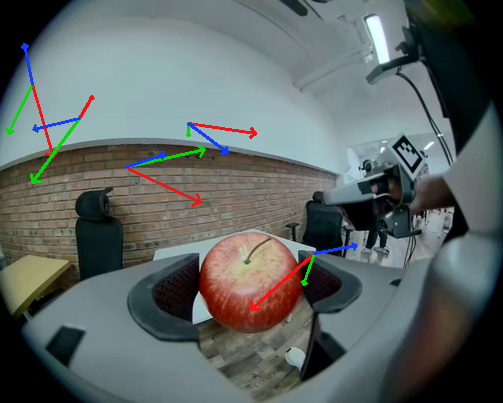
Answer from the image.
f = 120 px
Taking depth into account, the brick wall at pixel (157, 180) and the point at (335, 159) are 10.0 feet apart.
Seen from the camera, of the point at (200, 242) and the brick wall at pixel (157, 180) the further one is the point at (200, 242).
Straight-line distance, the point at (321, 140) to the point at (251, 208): 6.0 feet.
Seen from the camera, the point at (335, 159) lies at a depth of 7.4 feet.
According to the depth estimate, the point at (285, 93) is 4.0 feet from the camera.
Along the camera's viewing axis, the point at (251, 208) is 3.5 feet out.
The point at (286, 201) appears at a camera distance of 4.4 feet.
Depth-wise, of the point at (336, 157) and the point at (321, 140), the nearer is the point at (321, 140).
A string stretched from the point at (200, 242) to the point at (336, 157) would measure 9.9 feet.
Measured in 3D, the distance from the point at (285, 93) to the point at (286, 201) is 4.6 feet.
